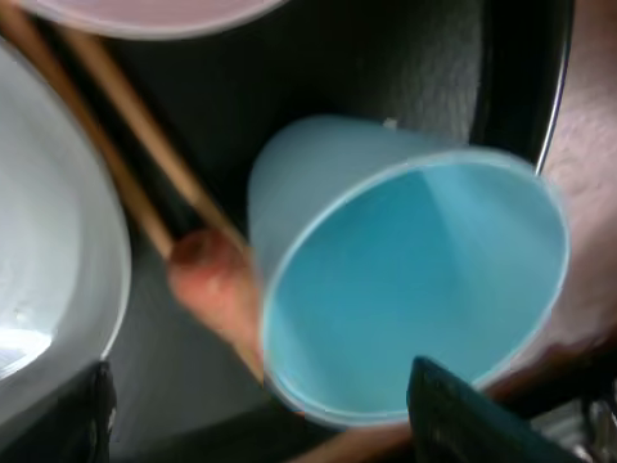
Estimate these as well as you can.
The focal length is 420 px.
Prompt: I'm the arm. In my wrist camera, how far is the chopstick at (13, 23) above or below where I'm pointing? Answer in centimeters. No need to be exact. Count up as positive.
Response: +7

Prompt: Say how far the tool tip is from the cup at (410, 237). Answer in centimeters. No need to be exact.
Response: 8

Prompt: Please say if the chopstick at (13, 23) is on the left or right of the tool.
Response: left

